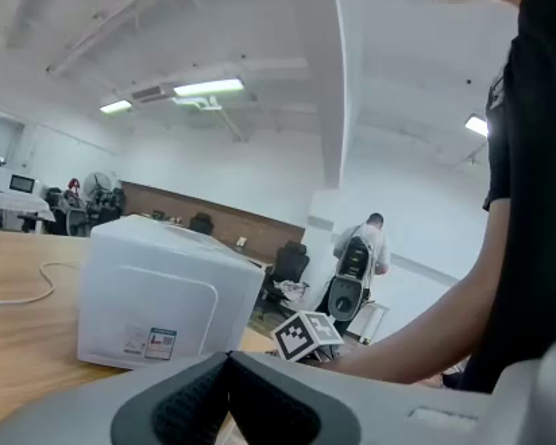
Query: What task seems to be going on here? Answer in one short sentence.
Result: Someone seems to be using a hand-held gripper at a wooden table, but the exact task isn't clear.
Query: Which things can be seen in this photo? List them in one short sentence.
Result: There is a white box-shaped object with labels, a wooden table, a cube with black-and-white markers, a white cable, office chairs, a fan, a screen, ceiling lights and two people.
Query: I'd like the distance from the camera to the spot at pixel (290, 128). Roughly is fine. Reply in plain English.
Result: 3.8 m or so.
Query: distance camera the spot seen at (162, 305)
Roughly is fine. Reply in plain English.
Result: I'd estimate 0.3 m.
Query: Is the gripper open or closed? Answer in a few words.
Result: It looks closed or nearly closed.
